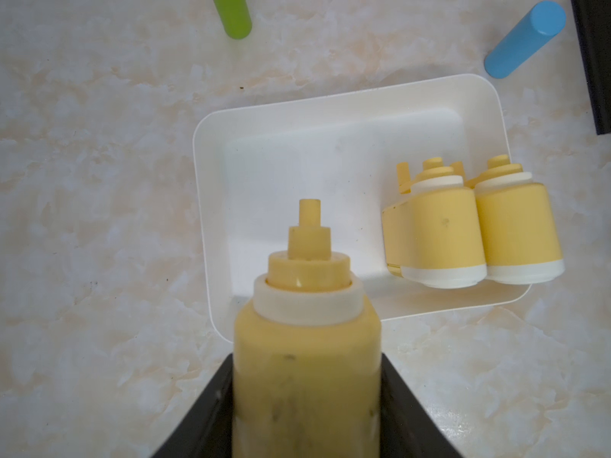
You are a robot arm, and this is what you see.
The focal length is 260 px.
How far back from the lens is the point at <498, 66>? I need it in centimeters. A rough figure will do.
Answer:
25cm.
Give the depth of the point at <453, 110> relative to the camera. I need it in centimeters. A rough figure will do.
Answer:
26cm.
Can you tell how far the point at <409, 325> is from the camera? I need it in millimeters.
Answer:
247mm.
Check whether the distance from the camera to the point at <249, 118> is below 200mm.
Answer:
No.
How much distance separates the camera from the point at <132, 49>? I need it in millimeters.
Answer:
272mm.
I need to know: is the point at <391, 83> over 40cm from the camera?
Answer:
No.
